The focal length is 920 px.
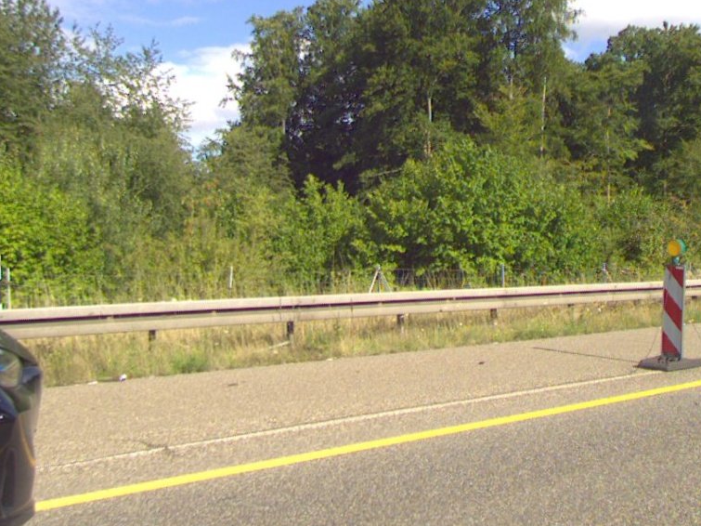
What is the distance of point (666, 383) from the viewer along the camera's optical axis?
965 centimetres

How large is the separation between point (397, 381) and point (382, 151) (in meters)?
66.2

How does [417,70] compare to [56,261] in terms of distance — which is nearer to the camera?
[56,261]

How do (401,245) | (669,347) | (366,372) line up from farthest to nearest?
(401,245) → (669,347) → (366,372)

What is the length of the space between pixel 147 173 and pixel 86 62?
8782 millimetres

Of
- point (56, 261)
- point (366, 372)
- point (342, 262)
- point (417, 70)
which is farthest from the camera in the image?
point (417, 70)

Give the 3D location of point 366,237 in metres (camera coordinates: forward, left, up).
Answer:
(26.42, -0.45, 0.72)

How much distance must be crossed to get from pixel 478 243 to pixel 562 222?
3.30 meters

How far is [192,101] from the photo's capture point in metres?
56.0

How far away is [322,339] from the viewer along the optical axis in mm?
11934

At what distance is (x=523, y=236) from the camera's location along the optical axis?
83.4ft

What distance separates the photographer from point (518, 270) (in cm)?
2444

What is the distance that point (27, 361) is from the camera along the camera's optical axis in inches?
386

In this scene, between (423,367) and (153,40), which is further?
(153,40)

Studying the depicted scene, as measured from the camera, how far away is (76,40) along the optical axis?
48849 millimetres

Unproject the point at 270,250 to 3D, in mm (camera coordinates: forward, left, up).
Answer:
(26427, 2284, 356)

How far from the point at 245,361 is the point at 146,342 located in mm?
1201

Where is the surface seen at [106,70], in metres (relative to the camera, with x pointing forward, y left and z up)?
(50.98, 13.55, 10.29)

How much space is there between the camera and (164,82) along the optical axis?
53.7 m

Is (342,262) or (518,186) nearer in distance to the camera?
(518,186)

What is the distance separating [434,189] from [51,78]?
1206 inches

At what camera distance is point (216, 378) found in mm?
9679

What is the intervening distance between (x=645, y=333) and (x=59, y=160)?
58.4ft
